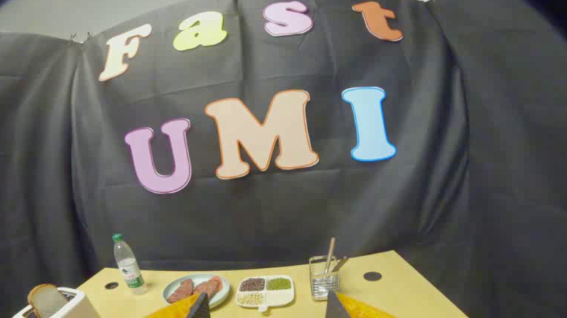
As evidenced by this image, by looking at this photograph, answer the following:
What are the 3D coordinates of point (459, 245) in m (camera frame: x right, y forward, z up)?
(0.700, 0.721, -0.343)

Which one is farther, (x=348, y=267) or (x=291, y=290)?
(x=348, y=267)

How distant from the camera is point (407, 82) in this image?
0.816 metres

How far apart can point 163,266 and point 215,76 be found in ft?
2.943

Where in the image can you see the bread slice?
(47,301)

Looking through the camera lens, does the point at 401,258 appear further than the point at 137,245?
No

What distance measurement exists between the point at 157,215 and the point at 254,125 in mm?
537

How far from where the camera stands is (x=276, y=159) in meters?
0.837

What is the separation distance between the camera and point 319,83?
84.7 cm

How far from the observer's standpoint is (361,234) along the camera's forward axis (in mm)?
791

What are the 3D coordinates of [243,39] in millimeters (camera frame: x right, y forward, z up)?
(-150, 877, 566)

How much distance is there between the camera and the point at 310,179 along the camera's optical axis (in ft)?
2.724

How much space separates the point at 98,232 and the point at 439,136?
4.781 feet

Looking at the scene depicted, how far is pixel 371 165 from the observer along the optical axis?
2.695 ft

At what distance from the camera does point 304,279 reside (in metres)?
0.656

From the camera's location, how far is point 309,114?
84.3cm

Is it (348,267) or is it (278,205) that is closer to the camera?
(348,267)

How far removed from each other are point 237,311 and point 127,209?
667 mm
